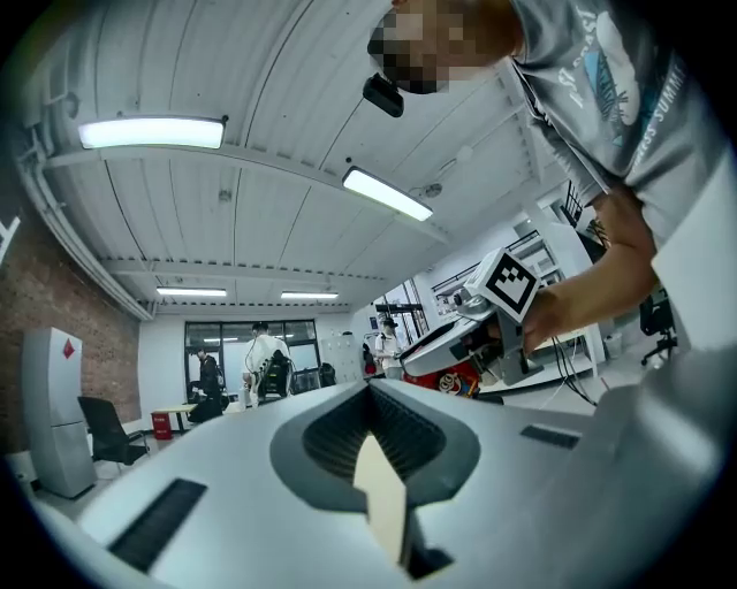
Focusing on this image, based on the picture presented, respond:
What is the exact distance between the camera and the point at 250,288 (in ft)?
11.20

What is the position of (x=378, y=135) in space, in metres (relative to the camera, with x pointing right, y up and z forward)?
(0.106, 1.521, 1.309)

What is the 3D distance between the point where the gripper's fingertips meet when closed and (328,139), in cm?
191.9

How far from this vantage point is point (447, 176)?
1906 millimetres

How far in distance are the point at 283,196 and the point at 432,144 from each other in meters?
1.75

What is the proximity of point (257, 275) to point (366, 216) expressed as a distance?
2.13m

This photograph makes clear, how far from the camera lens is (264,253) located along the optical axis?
253.7 centimetres

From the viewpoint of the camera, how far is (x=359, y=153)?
1.47m

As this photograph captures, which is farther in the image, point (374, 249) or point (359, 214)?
point (374, 249)

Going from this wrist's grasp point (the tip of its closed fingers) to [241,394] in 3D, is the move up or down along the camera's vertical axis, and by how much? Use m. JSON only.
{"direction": "down", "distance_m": 1.246}

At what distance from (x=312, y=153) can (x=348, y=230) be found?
1297mm

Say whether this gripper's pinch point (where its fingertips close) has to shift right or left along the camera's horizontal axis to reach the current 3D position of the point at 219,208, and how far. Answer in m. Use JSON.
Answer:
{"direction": "left", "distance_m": 1.731}

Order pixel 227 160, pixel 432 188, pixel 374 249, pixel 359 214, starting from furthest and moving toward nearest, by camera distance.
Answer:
1. pixel 374 249
2. pixel 359 214
3. pixel 432 188
4. pixel 227 160

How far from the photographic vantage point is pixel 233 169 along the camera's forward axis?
1.22 m

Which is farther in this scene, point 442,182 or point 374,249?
point 374,249

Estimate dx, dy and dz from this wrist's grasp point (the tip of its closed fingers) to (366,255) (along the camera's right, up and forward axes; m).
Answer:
(-0.017, 0.822, 3.296)

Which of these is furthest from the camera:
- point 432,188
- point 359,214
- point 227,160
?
point 359,214

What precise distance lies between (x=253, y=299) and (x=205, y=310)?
1.29 metres

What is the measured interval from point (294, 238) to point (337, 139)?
1.53m

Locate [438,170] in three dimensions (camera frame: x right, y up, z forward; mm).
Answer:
(882, 1542, 1806)

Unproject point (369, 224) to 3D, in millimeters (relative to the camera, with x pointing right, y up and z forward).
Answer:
(29, 1069, 2555)

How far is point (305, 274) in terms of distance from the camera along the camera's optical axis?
3420 millimetres

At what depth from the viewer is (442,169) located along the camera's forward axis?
1.79m

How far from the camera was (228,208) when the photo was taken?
1.59 meters

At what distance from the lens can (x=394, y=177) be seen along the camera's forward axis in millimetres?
1835

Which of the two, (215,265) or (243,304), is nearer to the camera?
(215,265)

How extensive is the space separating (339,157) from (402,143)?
2.174ft
